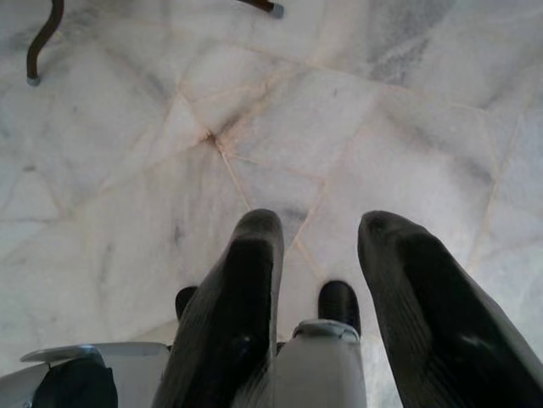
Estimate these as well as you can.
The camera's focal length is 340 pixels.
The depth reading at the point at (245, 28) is 78.2 cm.
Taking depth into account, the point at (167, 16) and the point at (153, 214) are 50.8 cm apart.
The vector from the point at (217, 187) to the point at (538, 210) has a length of 59.9 cm.
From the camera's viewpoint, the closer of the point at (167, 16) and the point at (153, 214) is the point at (153, 214).
